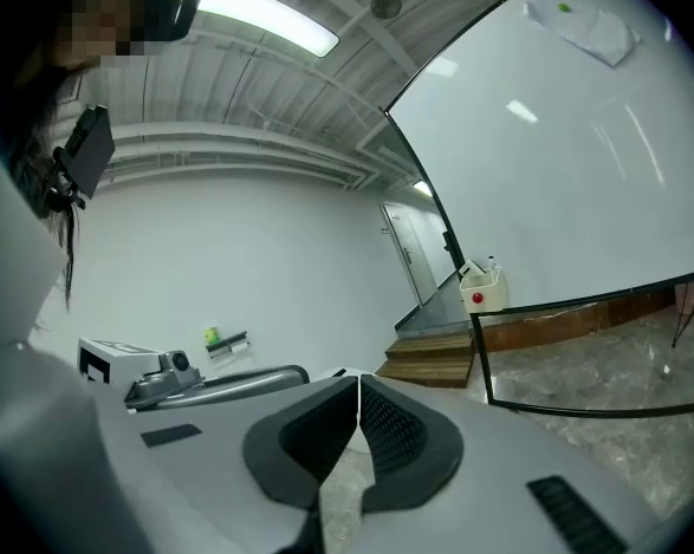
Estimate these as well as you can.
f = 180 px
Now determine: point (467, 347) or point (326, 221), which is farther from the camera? It would be point (326, 221).
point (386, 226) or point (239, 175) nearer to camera Going with point (239, 175).
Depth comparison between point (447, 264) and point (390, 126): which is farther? Probably point (447, 264).
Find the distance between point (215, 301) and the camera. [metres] That's 1.16 meters.
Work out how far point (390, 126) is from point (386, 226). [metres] roughly 1.57 meters
